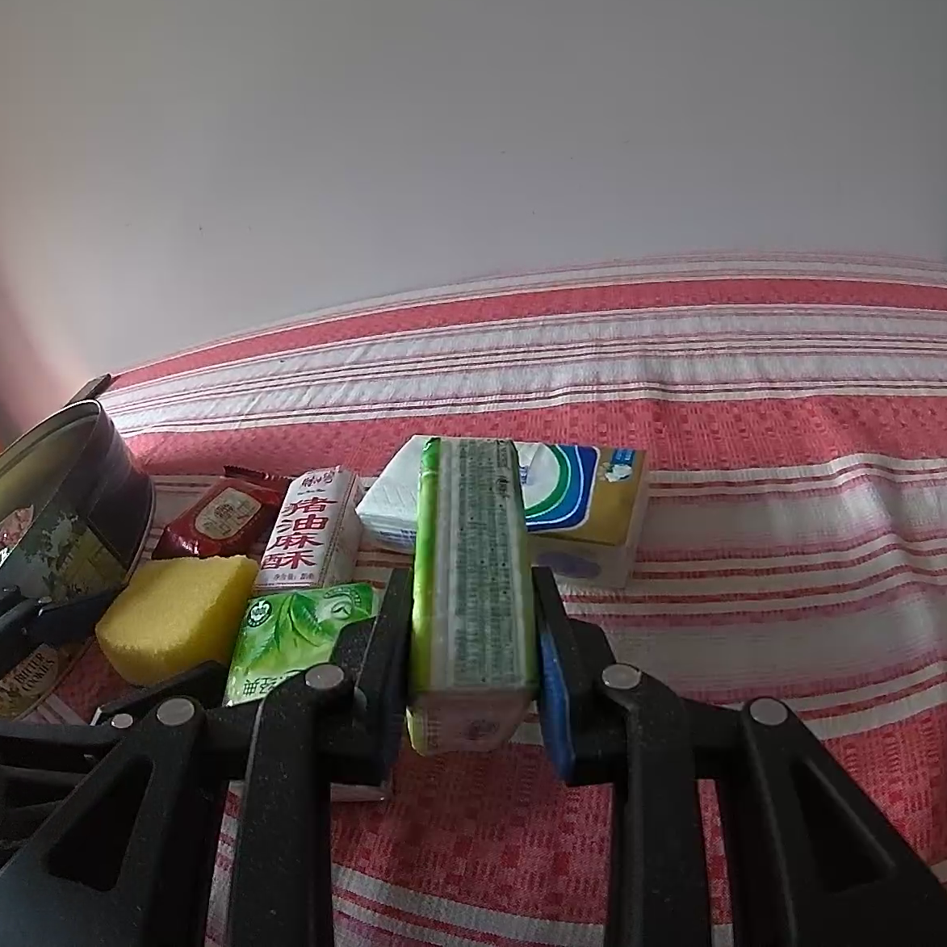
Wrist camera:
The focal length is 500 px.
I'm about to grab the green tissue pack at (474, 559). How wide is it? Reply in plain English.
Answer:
The green tissue pack at (474, 559) has a width of 1.0 in.
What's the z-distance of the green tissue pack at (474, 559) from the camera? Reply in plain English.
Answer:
The range from the camera to the green tissue pack at (474, 559) is 4.1 in.
